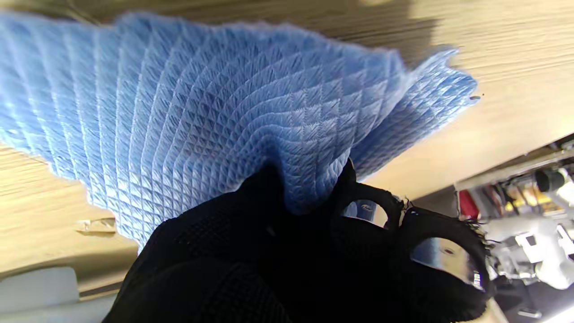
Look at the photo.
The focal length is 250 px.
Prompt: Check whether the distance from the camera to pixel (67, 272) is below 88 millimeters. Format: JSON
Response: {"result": false}

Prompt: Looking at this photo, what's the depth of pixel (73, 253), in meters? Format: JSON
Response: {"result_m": 0.18}

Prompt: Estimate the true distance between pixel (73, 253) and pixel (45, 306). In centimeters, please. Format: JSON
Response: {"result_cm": 5}

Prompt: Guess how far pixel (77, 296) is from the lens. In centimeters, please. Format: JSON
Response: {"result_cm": 20}

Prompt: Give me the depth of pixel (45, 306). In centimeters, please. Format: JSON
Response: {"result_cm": 18}

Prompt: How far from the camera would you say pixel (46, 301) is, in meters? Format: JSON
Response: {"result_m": 0.18}

